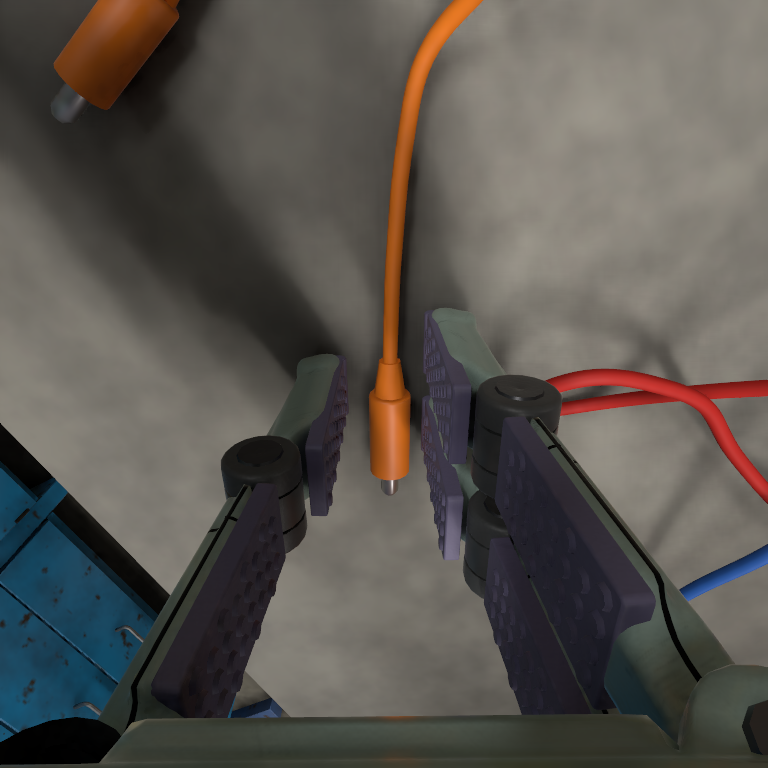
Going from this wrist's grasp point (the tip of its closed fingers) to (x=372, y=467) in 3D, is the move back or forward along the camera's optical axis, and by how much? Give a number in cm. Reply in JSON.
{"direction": "forward", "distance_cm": 2.1}

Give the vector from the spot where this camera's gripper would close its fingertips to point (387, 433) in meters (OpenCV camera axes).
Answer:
(0.001, 0.007, 0.012)

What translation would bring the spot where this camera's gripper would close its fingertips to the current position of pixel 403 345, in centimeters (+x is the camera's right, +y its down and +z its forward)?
(0.5, -1.8, 1.3)

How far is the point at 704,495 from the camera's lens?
168 mm

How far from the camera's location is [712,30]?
112 millimetres

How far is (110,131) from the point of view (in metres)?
0.119

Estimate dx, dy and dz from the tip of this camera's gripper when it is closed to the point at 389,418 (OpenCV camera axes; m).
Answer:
(0.001, 0.002, 0.010)

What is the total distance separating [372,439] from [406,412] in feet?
0.044

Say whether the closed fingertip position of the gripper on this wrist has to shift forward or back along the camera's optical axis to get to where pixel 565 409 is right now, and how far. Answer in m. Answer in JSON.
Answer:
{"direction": "forward", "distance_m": 0.018}

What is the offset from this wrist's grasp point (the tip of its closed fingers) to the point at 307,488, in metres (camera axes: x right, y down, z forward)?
(-0.017, 0.016, -0.018)

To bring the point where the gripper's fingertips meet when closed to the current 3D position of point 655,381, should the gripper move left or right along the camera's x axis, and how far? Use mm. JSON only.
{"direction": "right", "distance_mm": 64}

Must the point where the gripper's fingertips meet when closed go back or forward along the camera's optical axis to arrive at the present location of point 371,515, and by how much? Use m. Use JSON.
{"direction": "forward", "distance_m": 0.040}

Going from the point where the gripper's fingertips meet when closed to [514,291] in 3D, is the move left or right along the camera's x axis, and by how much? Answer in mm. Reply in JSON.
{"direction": "right", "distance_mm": 35}

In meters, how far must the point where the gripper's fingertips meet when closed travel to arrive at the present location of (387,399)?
0.010

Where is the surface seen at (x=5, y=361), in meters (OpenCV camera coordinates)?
(-0.109, -0.006, 0.145)

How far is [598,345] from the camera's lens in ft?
0.473

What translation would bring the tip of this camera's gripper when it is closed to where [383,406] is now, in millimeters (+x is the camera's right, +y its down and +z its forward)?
(-1, -1, 9)

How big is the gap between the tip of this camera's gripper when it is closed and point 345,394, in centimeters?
1.5

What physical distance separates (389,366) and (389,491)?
0.042 metres
